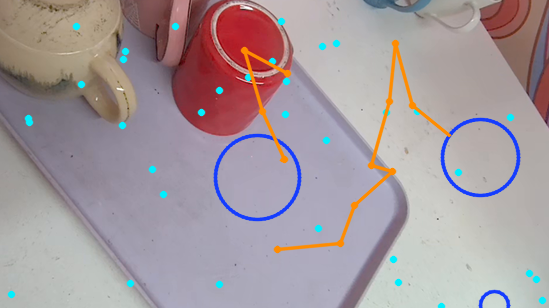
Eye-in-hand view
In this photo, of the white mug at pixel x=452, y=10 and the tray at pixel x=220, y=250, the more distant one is the white mug.
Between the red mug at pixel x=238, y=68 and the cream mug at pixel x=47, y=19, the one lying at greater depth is the red mug.
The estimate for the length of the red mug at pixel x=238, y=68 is 11.4 cm.
